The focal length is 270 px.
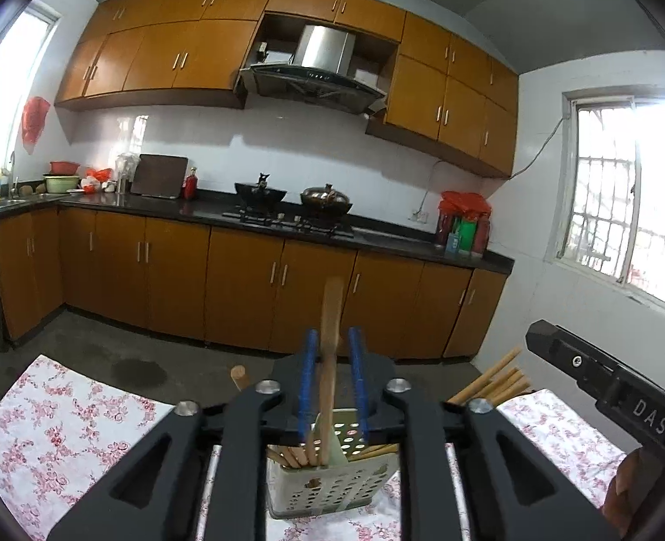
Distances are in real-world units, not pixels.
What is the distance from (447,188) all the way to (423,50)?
112.2 centimetres

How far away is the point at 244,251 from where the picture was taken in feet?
4.231

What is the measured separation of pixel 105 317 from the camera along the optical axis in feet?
4.186

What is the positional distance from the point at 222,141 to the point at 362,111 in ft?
3.268

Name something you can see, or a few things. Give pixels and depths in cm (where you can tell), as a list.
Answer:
- concrete floor (137, 346): 120.4 cm
- wooden spatula (331, 315)
- pale green perforated utensil holder (334, 485): 19.5 cm

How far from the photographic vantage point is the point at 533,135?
1401 mm

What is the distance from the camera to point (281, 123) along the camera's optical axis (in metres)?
1.640

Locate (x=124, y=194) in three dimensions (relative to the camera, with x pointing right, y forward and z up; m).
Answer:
(-1.452, 1.410, 0.525)

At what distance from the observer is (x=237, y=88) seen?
4.115 ft

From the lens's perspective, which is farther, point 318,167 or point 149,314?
point 318,167

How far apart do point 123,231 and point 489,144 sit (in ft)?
7.956

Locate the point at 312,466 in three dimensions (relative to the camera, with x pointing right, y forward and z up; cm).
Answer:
(-1.6, 17.1, -15.5)

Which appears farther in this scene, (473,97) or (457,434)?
(473,97)

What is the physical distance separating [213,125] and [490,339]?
2.547 metres

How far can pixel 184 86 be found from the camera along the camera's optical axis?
1121 mm

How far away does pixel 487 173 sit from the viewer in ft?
5.978

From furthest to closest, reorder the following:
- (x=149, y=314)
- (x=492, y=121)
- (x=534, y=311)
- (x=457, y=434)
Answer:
1. (x=492, y=121)
2. (x=534, y=311)
3. (x=149, y=314)
4. (x=457, y=434)

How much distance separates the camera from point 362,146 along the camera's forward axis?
179.0 centimetres
